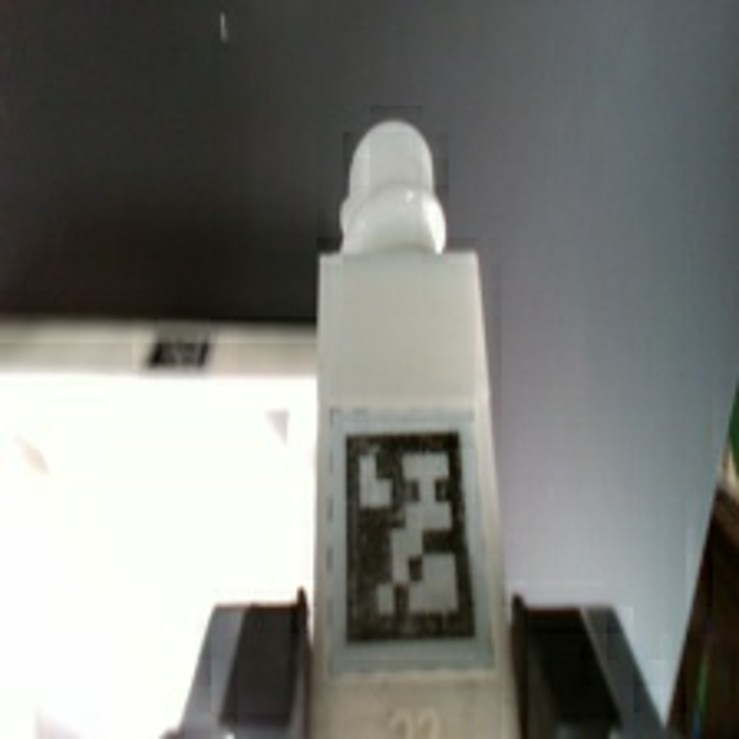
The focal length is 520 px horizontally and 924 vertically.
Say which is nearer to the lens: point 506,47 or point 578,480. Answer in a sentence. In the comparison between point 506,47 and point 578,480, the closer to the camera is point 506,47.
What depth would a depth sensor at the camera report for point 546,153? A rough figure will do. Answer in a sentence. From where the picture was taken, point 546,153 is about 9 inches away.
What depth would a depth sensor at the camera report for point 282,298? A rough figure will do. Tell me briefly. The distance from the camera to point 282,298 is 9 inches.
